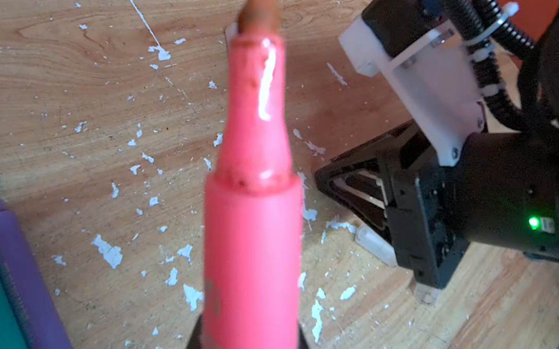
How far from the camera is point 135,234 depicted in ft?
0.667

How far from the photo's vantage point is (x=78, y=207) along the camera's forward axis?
191 mm

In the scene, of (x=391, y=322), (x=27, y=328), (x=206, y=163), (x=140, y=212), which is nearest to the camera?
(x=27, y=328)

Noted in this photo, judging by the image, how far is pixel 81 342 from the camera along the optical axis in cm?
17.4

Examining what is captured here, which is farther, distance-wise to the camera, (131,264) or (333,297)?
(333,297)

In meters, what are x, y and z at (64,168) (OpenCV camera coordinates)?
(-0.127, -0.004, 0.193)

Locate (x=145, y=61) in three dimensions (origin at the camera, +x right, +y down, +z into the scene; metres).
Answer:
(-0.100, -0.079, 0.243)

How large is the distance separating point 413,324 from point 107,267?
8.81 inches

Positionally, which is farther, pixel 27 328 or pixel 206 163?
pixel 206 163

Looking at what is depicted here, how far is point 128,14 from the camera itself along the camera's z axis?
24.8 cm

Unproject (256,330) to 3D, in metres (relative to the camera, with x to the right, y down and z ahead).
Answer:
(-0.004, 0.020, 0.052)

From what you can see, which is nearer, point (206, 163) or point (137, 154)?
point (137, 154)

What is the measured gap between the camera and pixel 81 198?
0.633ft

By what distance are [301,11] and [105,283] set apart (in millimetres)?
298

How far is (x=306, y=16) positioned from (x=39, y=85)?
0.260m

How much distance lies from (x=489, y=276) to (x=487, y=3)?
0.926 feet

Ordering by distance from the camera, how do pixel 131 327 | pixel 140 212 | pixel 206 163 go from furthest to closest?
pixel 206 163
pixel 140 212
pixel 131 327

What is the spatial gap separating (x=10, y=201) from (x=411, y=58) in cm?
22.3

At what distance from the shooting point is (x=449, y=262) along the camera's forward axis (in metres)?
0.209

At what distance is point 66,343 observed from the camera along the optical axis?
0.162m

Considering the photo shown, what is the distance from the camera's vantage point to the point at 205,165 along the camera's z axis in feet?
0.793

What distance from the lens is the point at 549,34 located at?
122 millimetres

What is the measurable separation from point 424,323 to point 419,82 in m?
0.188
